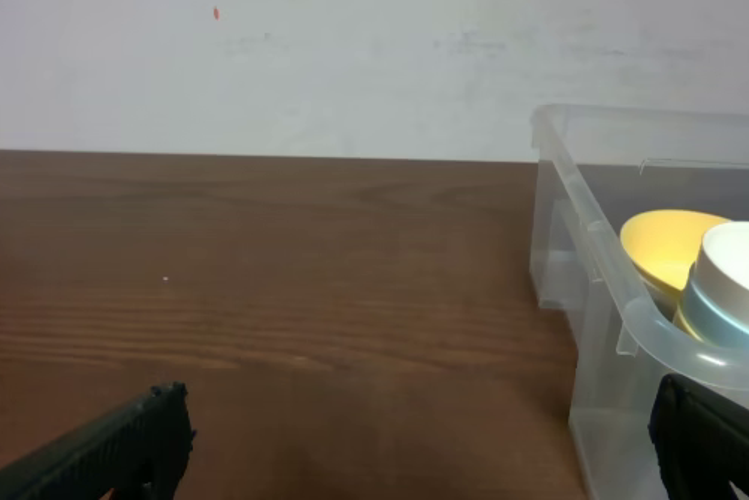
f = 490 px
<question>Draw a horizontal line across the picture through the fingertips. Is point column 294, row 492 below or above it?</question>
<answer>below</answer>
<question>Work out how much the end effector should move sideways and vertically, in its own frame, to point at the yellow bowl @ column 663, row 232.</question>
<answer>right by 19.1 cm; down by 9.0 cm</answer>
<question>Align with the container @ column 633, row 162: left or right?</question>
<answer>right</answer>
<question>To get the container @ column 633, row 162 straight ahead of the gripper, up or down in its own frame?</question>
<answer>down</answer>
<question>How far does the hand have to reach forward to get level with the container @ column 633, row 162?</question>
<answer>31.2 cm</answer>
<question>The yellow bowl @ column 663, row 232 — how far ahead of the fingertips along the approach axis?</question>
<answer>25.9 cm</answer>
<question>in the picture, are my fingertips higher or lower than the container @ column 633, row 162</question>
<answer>lower</answer>
